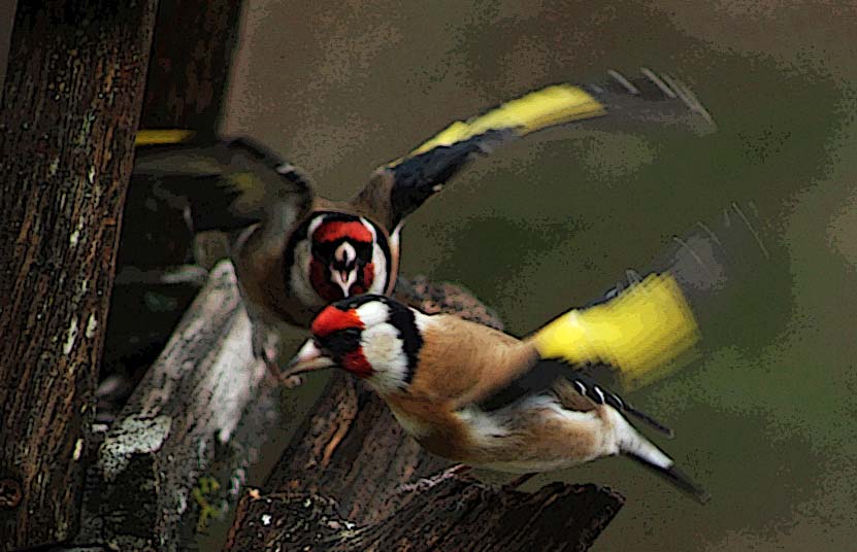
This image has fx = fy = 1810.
The range from the camera to the goldfinch at (369,221) is 51.6 centimetres.
